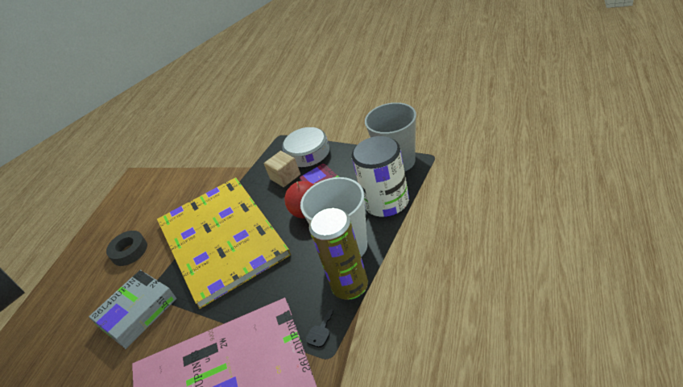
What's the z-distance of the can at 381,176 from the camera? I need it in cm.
75.7 cm
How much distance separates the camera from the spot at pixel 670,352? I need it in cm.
137.8 cm
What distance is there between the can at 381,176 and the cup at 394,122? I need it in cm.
17.3 cm
